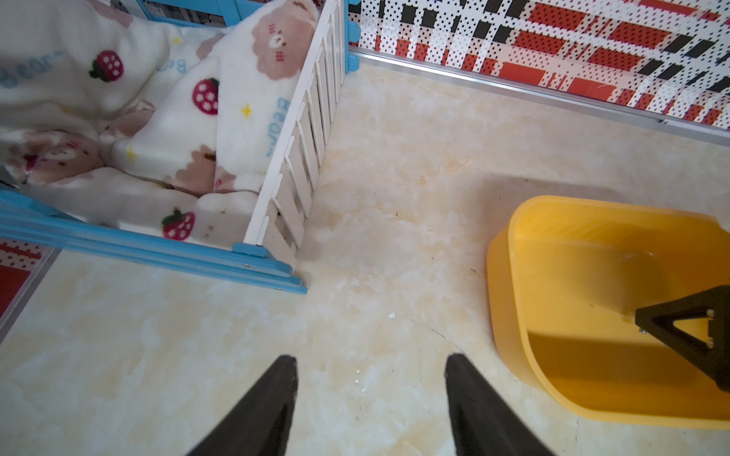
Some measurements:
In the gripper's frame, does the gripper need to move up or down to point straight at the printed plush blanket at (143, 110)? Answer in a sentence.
It's up.

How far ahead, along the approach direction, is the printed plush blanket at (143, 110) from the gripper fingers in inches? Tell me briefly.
Approx. 9.5in.

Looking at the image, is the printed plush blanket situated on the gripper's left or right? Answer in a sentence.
Pretty sure it's left.

